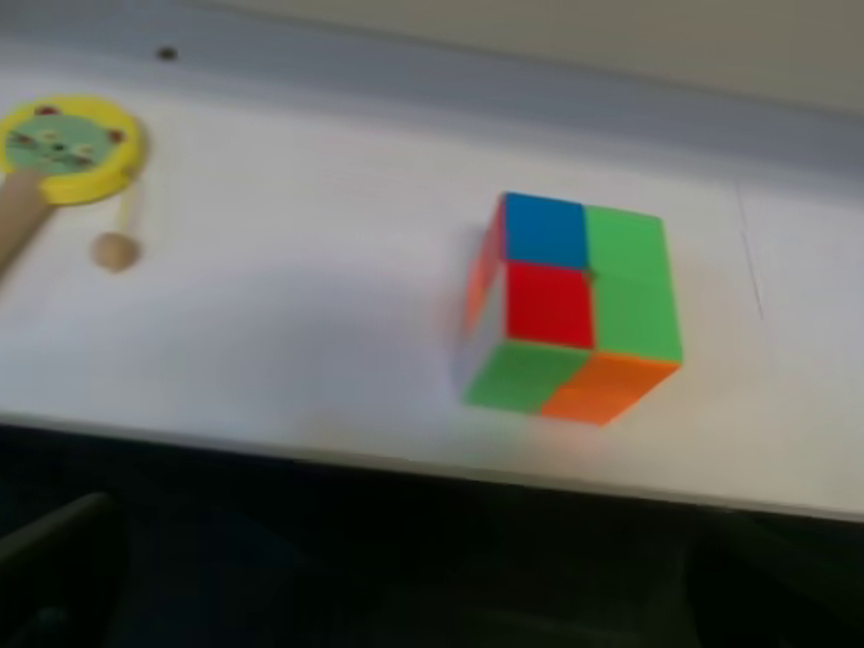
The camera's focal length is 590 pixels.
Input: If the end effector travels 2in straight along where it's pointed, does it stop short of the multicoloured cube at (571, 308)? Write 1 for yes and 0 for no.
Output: 1
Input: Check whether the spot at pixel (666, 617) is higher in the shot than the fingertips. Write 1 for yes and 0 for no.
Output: 0
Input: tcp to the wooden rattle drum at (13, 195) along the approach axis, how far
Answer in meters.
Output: 0.121
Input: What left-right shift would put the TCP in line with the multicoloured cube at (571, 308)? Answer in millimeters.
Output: right: 44
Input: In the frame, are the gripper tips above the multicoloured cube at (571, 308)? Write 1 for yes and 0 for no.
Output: 0
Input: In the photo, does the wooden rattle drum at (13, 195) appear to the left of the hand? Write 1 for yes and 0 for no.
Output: 1
